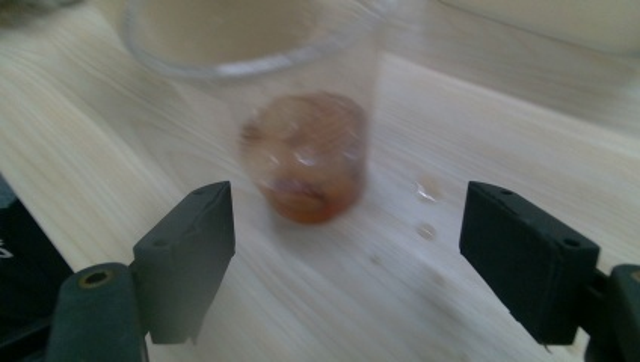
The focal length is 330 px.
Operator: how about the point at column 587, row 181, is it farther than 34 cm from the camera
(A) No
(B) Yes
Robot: A
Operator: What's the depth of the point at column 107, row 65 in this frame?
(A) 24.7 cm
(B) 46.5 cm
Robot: A
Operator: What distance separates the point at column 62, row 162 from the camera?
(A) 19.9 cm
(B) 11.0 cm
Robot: A
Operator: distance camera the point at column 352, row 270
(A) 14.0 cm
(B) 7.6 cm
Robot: A
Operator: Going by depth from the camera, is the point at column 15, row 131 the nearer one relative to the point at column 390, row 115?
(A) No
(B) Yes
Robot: A
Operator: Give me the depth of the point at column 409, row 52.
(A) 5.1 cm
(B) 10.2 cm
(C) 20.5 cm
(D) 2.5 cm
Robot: C
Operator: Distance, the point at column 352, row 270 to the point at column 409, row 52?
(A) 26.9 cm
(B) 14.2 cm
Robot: B
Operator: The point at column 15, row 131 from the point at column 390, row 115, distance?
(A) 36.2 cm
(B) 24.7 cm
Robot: B
